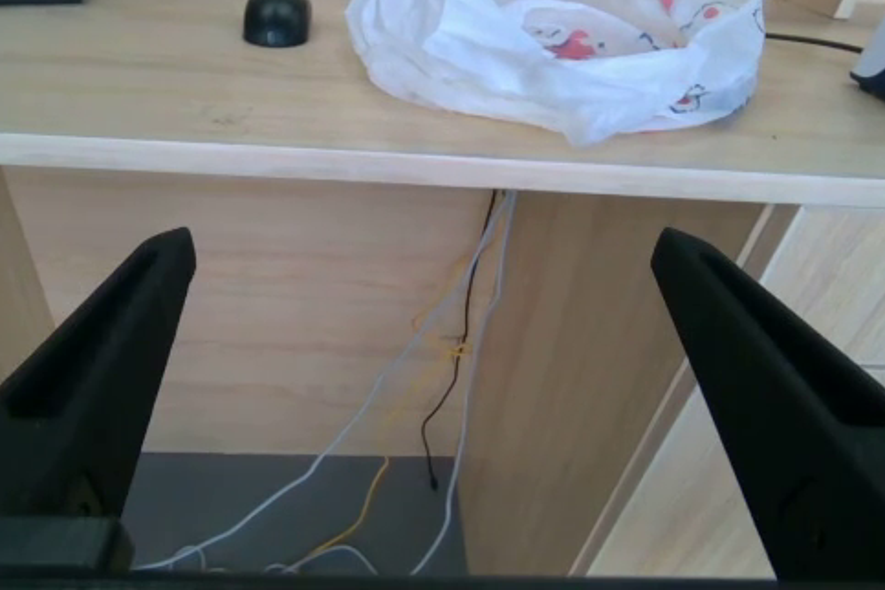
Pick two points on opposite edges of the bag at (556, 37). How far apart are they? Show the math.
Real size ≈ 27.5 cm
Edge pixels: (352, 37), (763, 37)
Size in pixels = 763 − 352 = 411 px
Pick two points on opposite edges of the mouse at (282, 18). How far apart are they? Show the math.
Real size ≈ 4.9 cm
Edge pixels: (244, 18), (310, 18)
Size in pixels = 310 − 244 = 66 px
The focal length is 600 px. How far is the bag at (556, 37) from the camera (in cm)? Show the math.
Depth = focal length × real size / size in pixels = 600 × 27.5 / 411 = 40.1 cm
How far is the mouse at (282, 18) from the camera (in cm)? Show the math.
Depth = focal length × real size / size in pixels = 600 × 4.9 / 66 = 44.5 cm
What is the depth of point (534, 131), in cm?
34.9
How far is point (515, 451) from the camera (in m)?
0.81
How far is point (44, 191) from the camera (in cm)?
83.2
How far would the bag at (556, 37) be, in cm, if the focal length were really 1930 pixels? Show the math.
Depth = focal length × real size / size in pixels = 1930 × 27.5 / 411 = 129.1 cm
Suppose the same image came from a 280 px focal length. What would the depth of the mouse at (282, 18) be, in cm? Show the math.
Depth = focal length × real size / size in pixels = 280 × 4.9 / 66 = 20.8 cm
